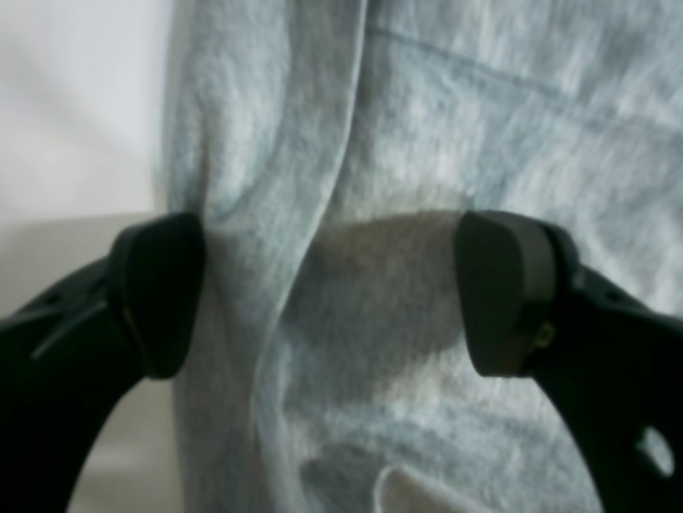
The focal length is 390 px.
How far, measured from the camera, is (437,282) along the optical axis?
0.333 ft

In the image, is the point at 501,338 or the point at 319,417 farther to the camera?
the point at 319,417

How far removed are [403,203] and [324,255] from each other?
0.024 m

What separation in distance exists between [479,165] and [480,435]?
7.6cm

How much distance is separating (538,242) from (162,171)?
0.332 ft

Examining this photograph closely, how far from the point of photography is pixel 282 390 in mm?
108

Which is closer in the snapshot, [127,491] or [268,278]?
[268,278]

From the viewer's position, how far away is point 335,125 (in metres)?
0.094

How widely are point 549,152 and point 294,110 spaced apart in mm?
68

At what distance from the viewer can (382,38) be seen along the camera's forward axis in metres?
0.107

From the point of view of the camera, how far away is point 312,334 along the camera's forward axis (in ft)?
0.349

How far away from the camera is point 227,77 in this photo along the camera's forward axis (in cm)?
9.9

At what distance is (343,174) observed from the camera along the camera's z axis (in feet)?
0.319

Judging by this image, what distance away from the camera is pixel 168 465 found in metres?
0.133

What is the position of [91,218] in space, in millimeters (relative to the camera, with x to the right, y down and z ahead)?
(-77, -12, 119)

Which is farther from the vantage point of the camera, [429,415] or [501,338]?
[429,415]

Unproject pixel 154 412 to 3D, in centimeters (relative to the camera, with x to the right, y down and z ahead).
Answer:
(-6.3, 5.3, 12.9)

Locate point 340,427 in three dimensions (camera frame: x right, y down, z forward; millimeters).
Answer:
(0, 48, 109)

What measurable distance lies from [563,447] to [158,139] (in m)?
0.149

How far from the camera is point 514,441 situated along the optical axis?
11.1cm
